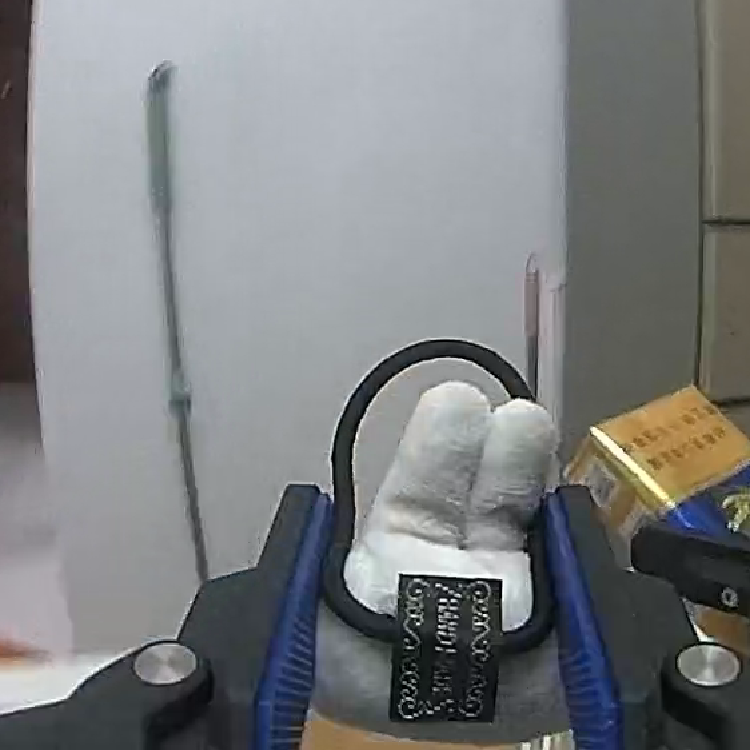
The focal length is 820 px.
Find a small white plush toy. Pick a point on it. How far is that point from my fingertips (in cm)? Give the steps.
Where the fingertips would meet: at (438, 511), depth ≈ 13.1 cm
Small white plush toy: at (458, 495), depth ≈ 11.0 cm
Forward = object depth − fingertip depth = 11.0 − 13.1 = -2.1 cm
Right of the fingertips ≈ 0.3 cm
Down from the fingertips ≈ -0.8 cm
Distance = √(forward² + right² + down²) = √((-2.1)² + 0.3² + (-0.8)²) = 2.3 cm
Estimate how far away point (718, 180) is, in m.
1.038
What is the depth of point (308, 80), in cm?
135.5
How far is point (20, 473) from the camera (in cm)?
265.4
